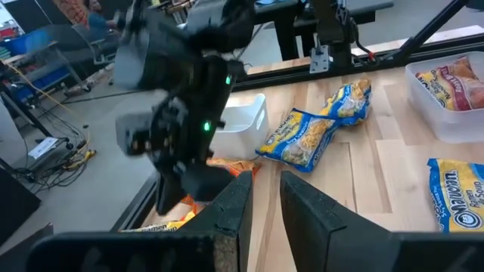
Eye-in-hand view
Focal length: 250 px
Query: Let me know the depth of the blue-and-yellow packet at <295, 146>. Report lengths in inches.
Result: approximately 17.4 inches
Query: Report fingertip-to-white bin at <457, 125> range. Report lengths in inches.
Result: approximately 15.7 inches
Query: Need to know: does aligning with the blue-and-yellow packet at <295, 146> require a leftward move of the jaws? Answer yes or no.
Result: no
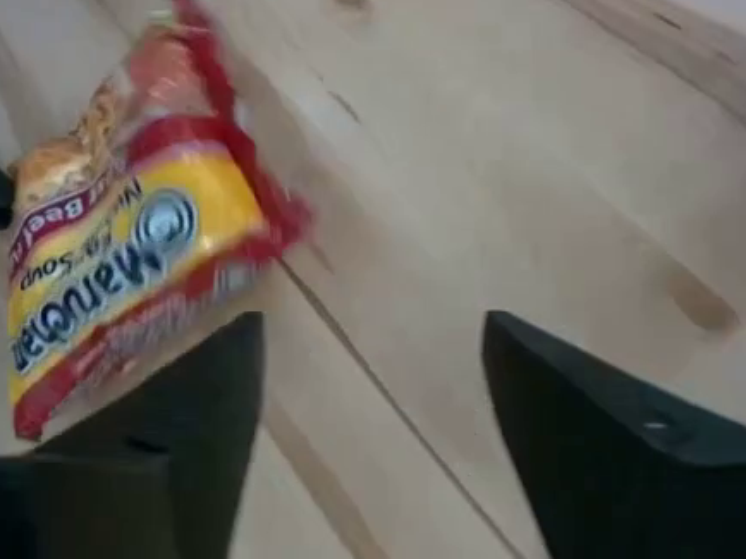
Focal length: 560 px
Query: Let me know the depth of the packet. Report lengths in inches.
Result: approximately 7.4 inches
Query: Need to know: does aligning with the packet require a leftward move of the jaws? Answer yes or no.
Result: yes
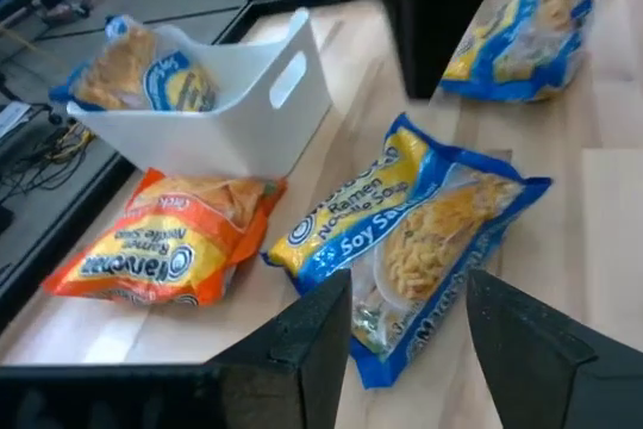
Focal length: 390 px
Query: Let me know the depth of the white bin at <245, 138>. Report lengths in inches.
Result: approximately 10.7 inches
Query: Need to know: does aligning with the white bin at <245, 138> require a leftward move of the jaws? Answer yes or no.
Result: yes
